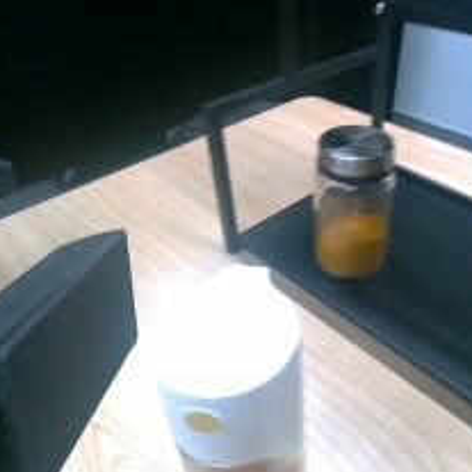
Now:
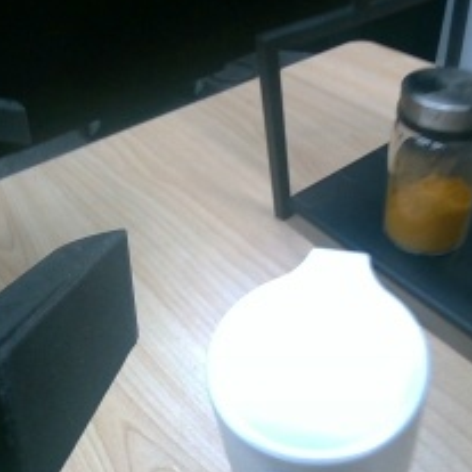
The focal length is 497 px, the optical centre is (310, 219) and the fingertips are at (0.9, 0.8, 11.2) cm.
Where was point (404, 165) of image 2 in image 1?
[328, 204]
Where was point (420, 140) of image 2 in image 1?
[336, 184]
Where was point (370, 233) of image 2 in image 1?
[304, 262]
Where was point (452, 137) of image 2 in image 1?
[361, 181]
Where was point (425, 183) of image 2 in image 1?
[349, 219]
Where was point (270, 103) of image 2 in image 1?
[216, 157]
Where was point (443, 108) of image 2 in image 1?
[350, 159]
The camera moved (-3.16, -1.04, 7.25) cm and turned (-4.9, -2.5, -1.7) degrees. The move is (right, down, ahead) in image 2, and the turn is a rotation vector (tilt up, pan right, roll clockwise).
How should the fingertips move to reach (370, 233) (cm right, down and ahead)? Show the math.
Match in image 1: (304, 262)
Lens distortion: small
With the camera's turn undone = (304, 262) rotated by (4.9, 2.5, 1.7) degrees = (325, 220)
Parallax in x = 325 − 370 = -45 px
Pixels from centre = 325 − 310 = 15 px
Depth = (focal length × move right − pixels from centre × move ahead) / parallax = (497 × (-3.16) − 15 × 7.25) / (-45) = (-1570.52 − 108.75) / (-45) = -1679.27 / (-45) = 37.3 cm
Right of the camera = (x − centre x) × depth / focal length = (370 − 310) × 37.3 / 497 = 4.5 cm
Down from the camera = (y − centre y) × depth / focal length = (233 − 219) × 37.3 / 497 = 1.1 cm
Offset = (right, down, depth) − fingertips = (4.5, 1.1, 37.3) − (0.9, 0.8, 11.2) = (3.6, 0.3, 26.1) cm
Between the fingers? no
